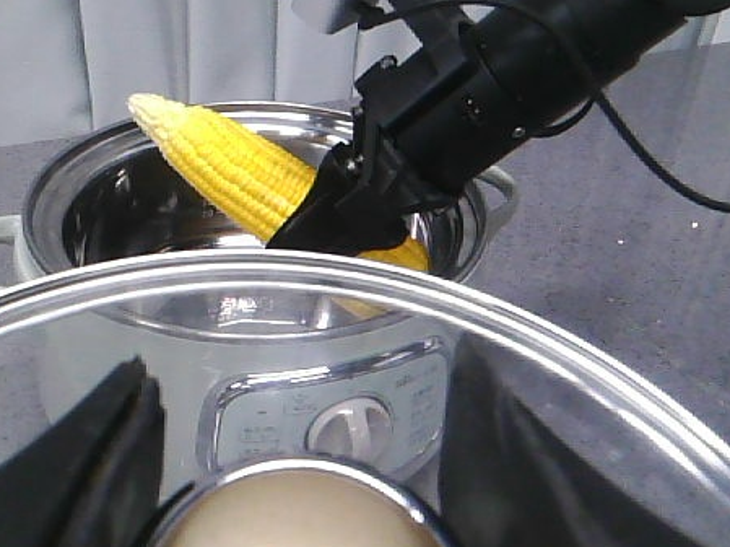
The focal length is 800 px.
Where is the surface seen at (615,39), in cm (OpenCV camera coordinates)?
(9.8, -9.1, 31.7)

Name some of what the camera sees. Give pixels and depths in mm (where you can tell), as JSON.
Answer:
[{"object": "yellow corn", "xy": [231, 168], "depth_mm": 405}, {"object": "glass lid", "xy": [581, 339]}]

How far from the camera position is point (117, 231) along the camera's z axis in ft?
1.486

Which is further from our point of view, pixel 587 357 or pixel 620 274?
pixel 620 274

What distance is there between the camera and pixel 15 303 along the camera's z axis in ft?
0.566

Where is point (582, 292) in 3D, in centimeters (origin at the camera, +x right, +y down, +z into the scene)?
(15.9, 1.3, 59.8)

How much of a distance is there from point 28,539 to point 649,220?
2.246ft

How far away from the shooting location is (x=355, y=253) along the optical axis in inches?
15.10

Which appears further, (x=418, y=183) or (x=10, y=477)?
(x=418, y=183)

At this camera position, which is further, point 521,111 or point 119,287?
point 521,111

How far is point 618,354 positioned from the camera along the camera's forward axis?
1.777ft

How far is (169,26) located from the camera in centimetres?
73.3

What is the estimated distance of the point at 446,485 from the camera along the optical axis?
0.120 m

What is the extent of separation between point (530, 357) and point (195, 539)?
3.99 inches

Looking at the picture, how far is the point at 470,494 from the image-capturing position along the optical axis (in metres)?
0.111

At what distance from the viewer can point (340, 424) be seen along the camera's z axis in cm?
33.5

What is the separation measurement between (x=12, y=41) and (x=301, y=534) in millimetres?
683

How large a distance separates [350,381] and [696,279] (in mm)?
406
